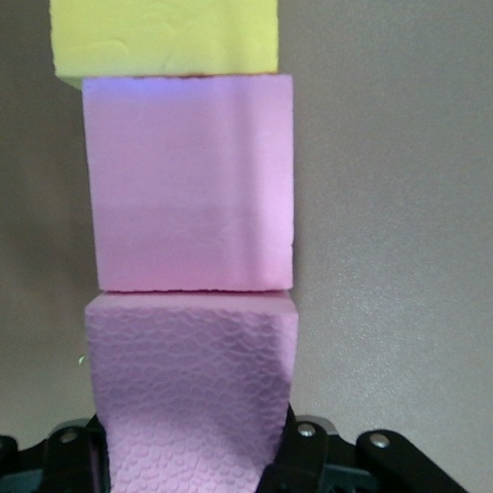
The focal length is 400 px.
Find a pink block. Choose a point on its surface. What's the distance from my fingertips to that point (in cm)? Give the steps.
Where the fingertips would meet: at (201, 392), depth: about 16.4 cm
Pink block: at (190, 380), depth: about 11.8 cm
Forward = object depth - fingertip depth = 11.8 - 16.4 = -4.6 cm
Right of the fingertips: about 0.0 cm
Down from the fingertips: about -2.0 cm
Total distance = sqrt(forward^2 + right^2 + down^2) = sqrt((-4.6)^2 + 0.0^2 + (-2.0)^2) = 5.0 cm
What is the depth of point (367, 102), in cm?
16.2
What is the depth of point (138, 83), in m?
0.109
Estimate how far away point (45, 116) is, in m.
0.171
